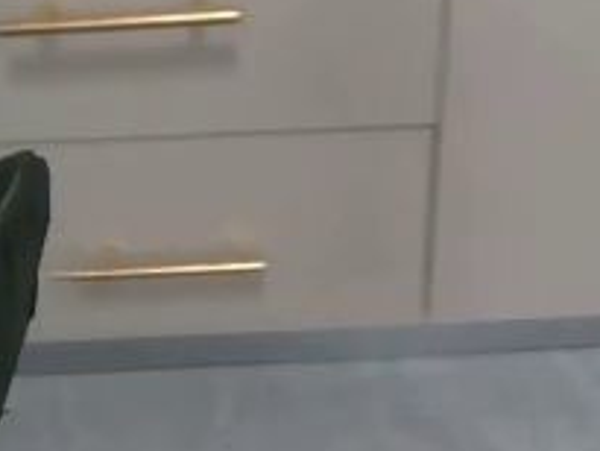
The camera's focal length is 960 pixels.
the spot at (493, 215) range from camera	78.0 cm
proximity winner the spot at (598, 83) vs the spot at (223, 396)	the spot at (598, 83)
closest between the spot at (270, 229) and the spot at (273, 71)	the spot at (273, 71)
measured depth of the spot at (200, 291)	84.6 cm
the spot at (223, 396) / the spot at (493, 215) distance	28.0 cm
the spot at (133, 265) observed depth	80.6 cm
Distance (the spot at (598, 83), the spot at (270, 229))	28.0 cm
